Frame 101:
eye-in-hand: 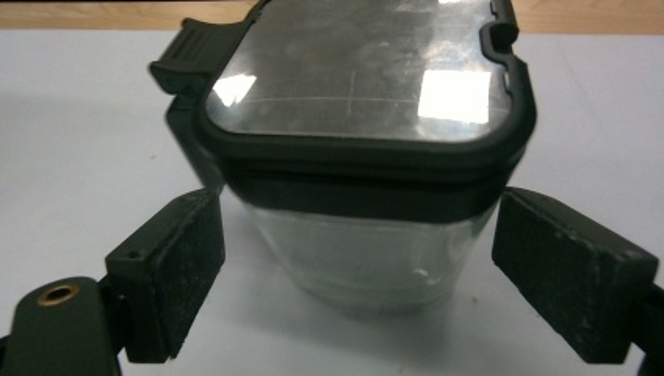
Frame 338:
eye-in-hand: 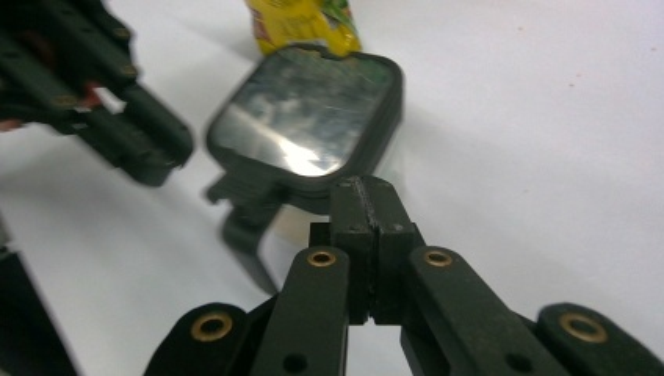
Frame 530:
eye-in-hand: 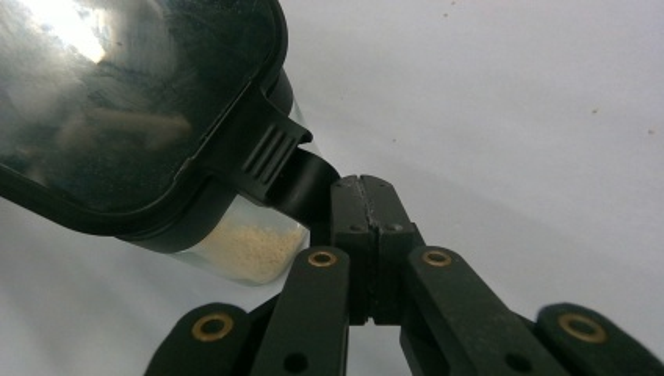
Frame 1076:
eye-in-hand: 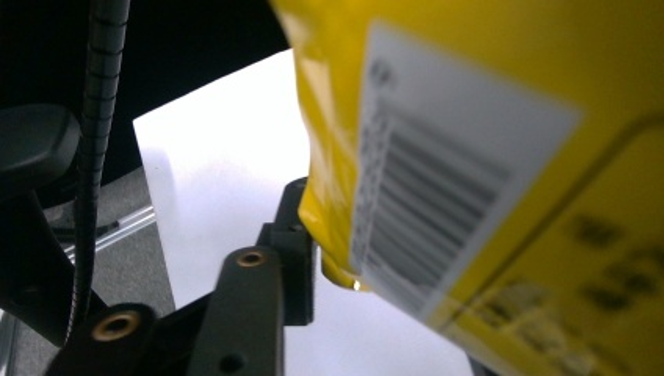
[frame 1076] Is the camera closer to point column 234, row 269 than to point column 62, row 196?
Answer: yes
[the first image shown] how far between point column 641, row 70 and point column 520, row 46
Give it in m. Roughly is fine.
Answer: 0.06
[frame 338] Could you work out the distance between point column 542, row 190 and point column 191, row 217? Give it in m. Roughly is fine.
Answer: 0.23
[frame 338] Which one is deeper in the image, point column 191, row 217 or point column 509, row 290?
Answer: point column 191, row 217
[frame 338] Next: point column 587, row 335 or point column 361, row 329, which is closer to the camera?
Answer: point column 587, row 335
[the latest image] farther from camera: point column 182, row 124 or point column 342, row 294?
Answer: point column 182, row 124
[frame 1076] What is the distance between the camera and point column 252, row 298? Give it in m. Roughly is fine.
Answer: 0.07
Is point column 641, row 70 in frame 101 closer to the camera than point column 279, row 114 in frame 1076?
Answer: yes
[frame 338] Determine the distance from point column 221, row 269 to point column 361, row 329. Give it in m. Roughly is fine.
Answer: 0.10
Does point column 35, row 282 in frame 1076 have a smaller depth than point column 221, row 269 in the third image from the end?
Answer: no
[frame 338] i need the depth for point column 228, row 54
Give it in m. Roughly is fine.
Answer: 0.34
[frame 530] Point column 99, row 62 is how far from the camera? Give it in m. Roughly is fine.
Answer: 0.09
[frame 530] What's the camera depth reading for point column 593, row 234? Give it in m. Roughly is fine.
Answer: 0.14
